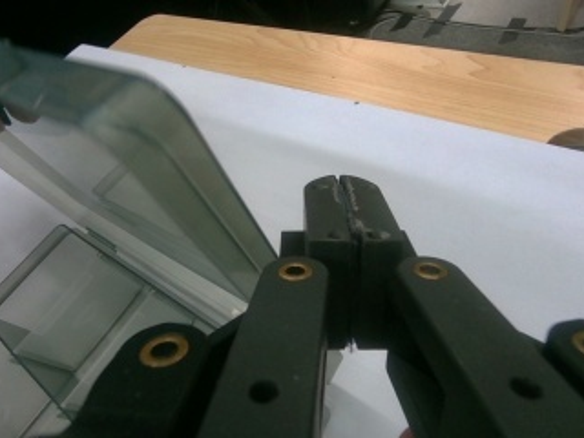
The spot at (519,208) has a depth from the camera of 8 inches.
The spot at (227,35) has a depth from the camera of 18 inches.
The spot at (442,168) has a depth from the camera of 9 inches.
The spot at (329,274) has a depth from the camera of 3 inches.
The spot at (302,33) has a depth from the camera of 16 inches.
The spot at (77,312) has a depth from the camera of 9 inches.
